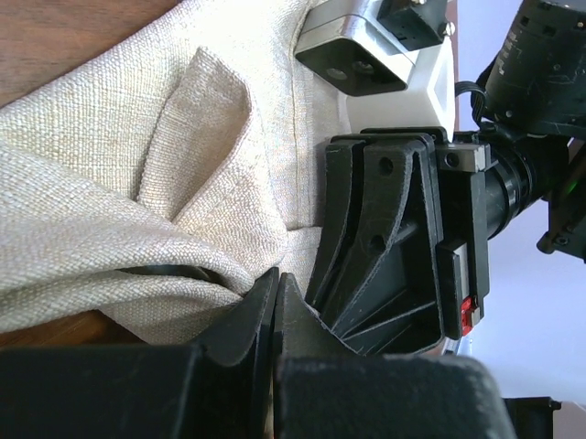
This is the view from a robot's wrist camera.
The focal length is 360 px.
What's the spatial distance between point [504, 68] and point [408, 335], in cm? 14.2
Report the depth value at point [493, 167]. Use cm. 17.9
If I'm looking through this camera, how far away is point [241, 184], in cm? 11.9
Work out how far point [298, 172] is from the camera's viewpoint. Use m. 0.167
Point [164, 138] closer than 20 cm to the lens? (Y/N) Y
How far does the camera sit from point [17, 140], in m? 0.076
